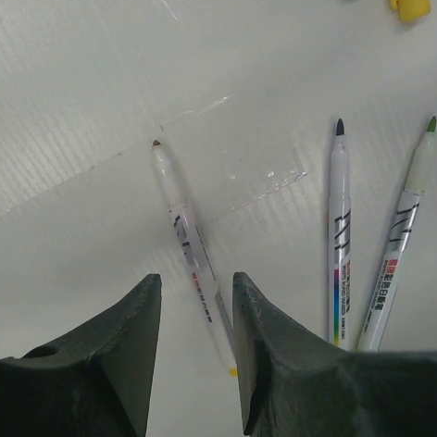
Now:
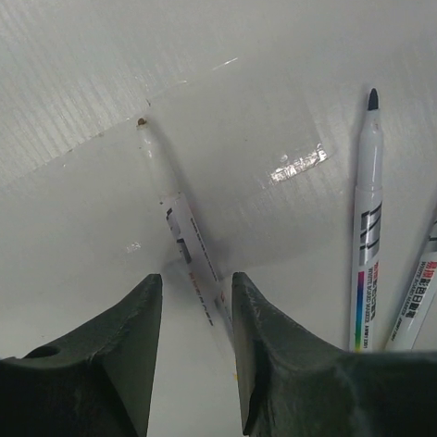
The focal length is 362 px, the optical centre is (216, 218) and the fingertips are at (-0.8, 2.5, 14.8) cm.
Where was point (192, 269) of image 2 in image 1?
[195, 270]
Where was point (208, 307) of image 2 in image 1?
[208, 305]
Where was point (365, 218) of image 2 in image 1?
[337, 222]
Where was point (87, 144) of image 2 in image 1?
[107, 162]
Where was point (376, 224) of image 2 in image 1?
[347, 228]
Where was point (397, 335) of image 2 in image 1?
[369, 327]
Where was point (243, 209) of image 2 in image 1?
[237, 217]
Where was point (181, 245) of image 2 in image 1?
[186, 248]
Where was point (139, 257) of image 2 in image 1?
[147, 260]
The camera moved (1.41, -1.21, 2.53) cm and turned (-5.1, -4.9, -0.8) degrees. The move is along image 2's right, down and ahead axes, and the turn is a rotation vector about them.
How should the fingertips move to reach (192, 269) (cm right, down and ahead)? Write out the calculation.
Match in image 1: (195, 270)
Lens distortion: small
With the camera's turn undone = (195, 270) rotated by (5.1, 4.9, 0.8) degrees = (226, 237)
Parallax in x = 226 − 192 = 34 px
Pixels from centre = 226 − 216 = 10 px
Depth = (focal length × move right − pixels from centre × move ahead) / parallax = (362 × 1.41 − 10 × 2.53) / 34 = (510.42 − 25.3) / 34 = 485.12 / 34 = 14.3 cm
Right of the camera = (x − centre x) × depth / focal length = (192 − 216) × 14.3 / 362 = -0.9 cm
Down from the camera = (y − centre y) × depth / focal length = (269 − 218) × 14.3 / 362 = 2.0 cm
From the fingertips = (right, down, depth) − fingertips = (-0.9, 2.0, 14.3) − (-0.8, 2.5, 14.8) = (-0.1, -0.5, -0.5) cm
Between the fingers? yes
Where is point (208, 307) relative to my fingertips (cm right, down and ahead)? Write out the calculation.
Match in image 1: (208, 305)
Lens distortion: small
With the camera's turn undone = (208, 305) rotated by (5.1, 4.9, 0.8) degrees = (238, 272)
Parallax in y = 272 − 307 = -35 px
Pixels from centre = 272 − 218 = 54 px
Depth = (focal length × move down − pixels from centre × move ahead) / parallax = (362 × (-1.21) − 54 × 2.53) / (-35) = (-438.02 − 136.62) / (-35) = -574.64 / (-35) = 16.4 cm
Right of the camera = (x − centre x) × depth / focal length = (208 − 216) × 16.4 / 362 = -0.4 cm
Down from the camera = (y − centre y) × depth / focal length = (307 − 218) × 16.4 / 362 = 4.0 cm
From the fingertips = (right, down, depth) − fingertips = (-0.4, 4.0, 16.4) − (-0.8, 2.5, 14.8) = (0.4, 1.5, 1.6) cm
Between the fingers? no
